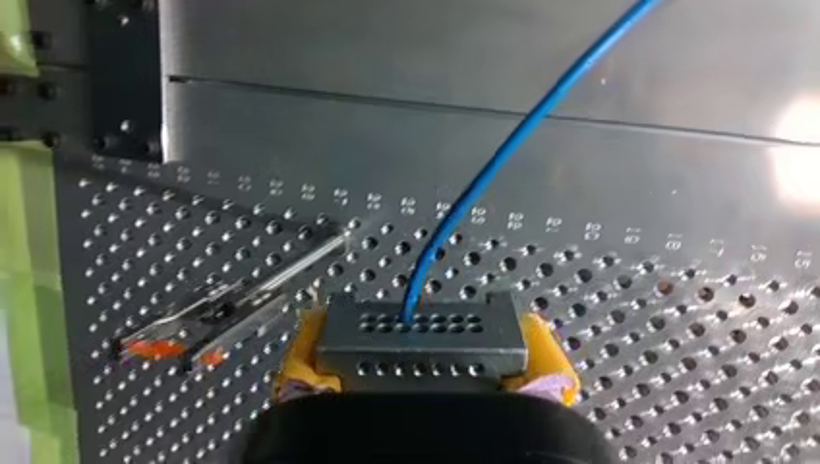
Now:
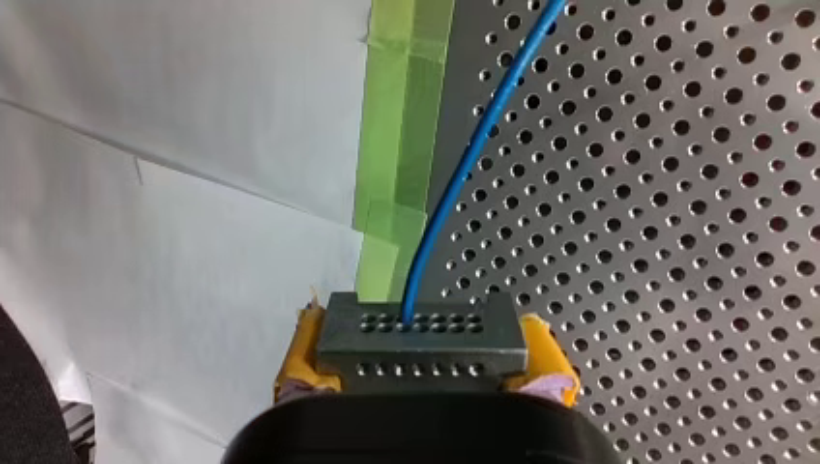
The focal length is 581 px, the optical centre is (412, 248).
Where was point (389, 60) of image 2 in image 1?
[18, 286]
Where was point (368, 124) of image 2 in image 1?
[12, 337]
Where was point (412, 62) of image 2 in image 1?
[35, 288]
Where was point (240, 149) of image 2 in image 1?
out of view
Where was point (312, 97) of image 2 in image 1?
out of view
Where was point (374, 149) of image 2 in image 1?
[21, 358]
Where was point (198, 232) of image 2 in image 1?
out of view
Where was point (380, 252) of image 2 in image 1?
[44, 444]
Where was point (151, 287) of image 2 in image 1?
out of view
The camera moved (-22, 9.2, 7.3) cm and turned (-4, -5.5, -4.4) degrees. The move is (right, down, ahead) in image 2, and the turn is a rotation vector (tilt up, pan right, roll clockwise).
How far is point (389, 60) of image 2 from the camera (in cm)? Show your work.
Same point in image 1: (18, 286)
Lens distortion: small
Corrected for the turn = (18, 286) rotated by (4, 5.5, 4.4) degrees = (95, 218)
Shift in x = 95 − 389 = -294 px
Pixels from centre = 95 − 412 = -317 px
Depth = (focal length × move right − pixels from centre × move ahead) ÷ shift = (581 × (-22) − (-317) × 7.3) ÷ (-294) = (-12782 − (-2314.1)) ÷ (-294) = -10467.9 ÷ (-294) = 35.6 cm
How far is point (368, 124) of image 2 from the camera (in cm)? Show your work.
Same point in image 1: (12, 337)
Lens distortion: small
Corrected for the turn = (12, 337) rotated by (4, 5.5, 4.4) degrees = (88, 265)
Shift in x = 88 − 368 = -280 px
Pixels from centre = 88 − 412 = -324 px
Depth = (focal length × move right − pixels from centre × move ahead) ÷ shift = (581 × (-22) − (-324) × 7.3) ÷ (-280) = (-12782 − (-2365.2)) ÷ (-280) = -10416.8 ÷ (-280) = 37.2 cm
